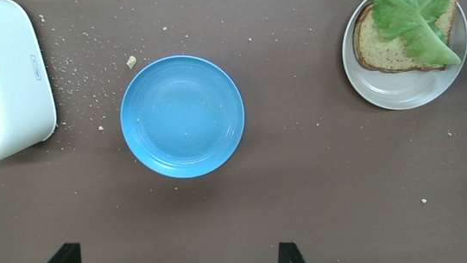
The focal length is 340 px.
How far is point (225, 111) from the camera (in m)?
0.55
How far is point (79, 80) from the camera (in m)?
0.55
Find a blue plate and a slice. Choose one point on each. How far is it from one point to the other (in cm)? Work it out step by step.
Blue plate: pixel (183, 118), depth ≈ 55.5 cm
Slice: pixel (378, 54), depth ≈ 52.1 cm
Difference in the image plane ≈ 32.4 cm
Depth difference = 55.5 − 52.1 = 3.4 cm
Straight-line distance = √(difference in the image plane² + depth difference²) = √(32.4² + 3.4²) = 32.6 cm
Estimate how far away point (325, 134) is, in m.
0.57
